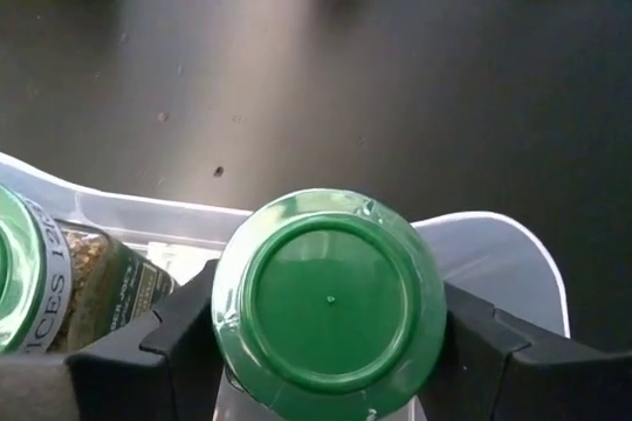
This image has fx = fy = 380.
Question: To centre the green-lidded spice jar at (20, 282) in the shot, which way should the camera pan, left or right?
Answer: left

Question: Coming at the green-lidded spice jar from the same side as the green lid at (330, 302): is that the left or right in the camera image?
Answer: right

